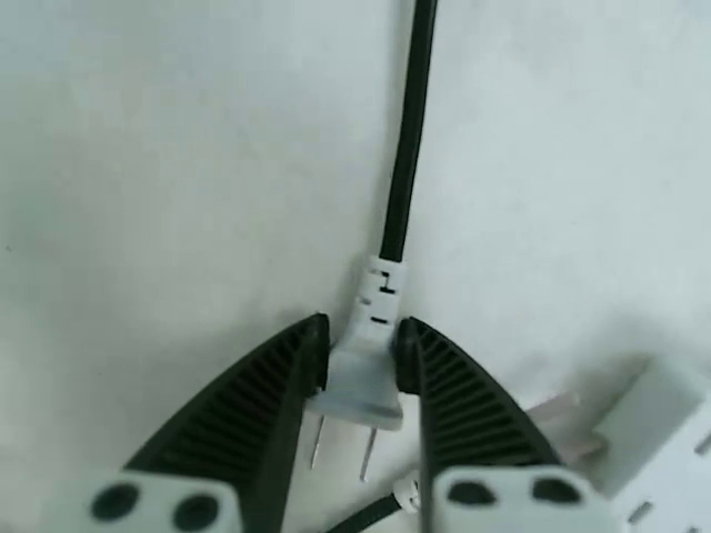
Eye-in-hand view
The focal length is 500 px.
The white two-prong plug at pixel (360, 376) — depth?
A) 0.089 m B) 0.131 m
B

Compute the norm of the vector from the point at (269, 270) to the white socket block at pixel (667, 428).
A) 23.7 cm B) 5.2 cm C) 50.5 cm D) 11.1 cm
D

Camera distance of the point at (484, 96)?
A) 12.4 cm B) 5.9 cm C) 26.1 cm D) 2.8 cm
A

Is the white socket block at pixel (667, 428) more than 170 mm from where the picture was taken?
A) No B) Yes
A

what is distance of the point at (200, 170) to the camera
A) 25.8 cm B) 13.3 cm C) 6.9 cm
B

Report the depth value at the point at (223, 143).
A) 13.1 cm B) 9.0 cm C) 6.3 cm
A

